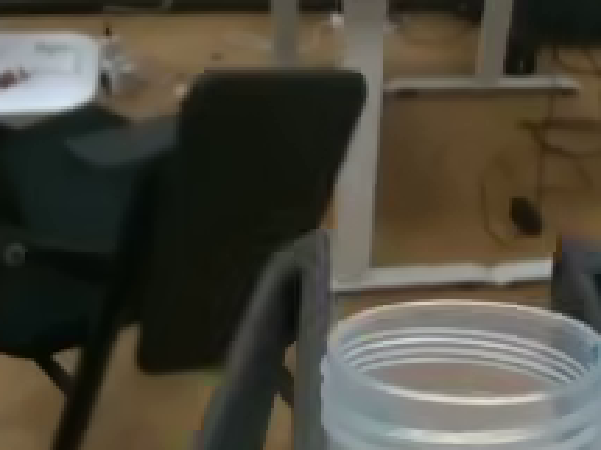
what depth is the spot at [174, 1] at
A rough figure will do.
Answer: 3.2 m
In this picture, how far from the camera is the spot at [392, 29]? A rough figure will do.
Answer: 3.0 m
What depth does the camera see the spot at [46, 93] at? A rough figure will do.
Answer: 1.8 m
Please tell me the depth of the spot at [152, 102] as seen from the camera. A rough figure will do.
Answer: 2.5 m
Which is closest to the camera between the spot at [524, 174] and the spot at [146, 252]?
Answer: the spot at [146, 252]
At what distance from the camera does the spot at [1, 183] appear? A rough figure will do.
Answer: 0.9 m
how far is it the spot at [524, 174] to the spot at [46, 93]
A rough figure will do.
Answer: 1.1 m
